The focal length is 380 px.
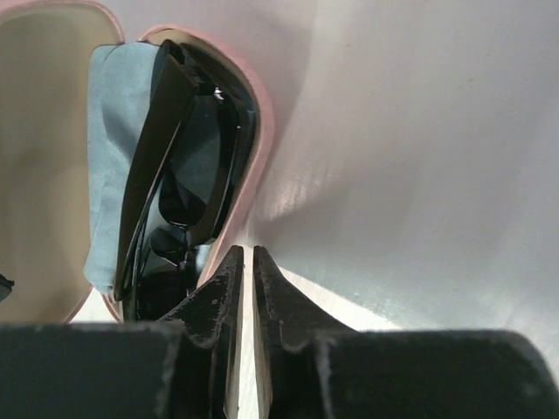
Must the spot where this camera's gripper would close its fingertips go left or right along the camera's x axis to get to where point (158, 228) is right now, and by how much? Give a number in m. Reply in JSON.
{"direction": "left", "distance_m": 0.033}

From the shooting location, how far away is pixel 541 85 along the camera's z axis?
9.2 cm

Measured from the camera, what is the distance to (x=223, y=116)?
0.11 m

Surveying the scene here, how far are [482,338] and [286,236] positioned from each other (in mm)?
113

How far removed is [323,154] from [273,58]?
0.04m

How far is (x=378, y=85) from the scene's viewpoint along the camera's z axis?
109 millimetres

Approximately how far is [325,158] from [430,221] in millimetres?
38

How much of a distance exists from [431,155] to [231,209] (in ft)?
0.21

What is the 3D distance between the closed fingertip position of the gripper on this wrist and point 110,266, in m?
0.06

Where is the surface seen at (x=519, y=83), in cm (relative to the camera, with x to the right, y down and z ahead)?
(5.7, -3.0, 9.4)

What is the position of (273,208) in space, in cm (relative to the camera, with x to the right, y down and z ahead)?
(-0.2, -0.1, 14.4)

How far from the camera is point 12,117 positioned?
0.10 meters

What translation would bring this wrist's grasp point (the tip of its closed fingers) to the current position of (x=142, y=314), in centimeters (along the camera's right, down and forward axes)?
(-4.5, 2.7, 0.5)

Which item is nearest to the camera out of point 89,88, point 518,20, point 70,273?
point 518,20

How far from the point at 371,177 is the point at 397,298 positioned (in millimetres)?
43

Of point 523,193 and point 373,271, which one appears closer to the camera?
point 523,193

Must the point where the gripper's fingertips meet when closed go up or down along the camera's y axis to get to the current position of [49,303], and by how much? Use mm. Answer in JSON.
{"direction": "down", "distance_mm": 23}

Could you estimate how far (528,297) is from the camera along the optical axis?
11.0cm

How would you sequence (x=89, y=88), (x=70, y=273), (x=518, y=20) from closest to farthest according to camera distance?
(x=518, y=20) < (x=89, y=88) < (x=70, y=273)

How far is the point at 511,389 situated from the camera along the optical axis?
32 mm

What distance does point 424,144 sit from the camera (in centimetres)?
10.9

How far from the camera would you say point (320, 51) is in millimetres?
114

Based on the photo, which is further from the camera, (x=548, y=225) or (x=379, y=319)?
(x=379, y=319)

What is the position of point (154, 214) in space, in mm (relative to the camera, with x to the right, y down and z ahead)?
(-46, 2, 135)

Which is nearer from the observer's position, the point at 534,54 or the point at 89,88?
the point at 534,54

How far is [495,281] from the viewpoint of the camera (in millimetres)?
113

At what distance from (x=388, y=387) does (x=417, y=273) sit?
0.10 metres
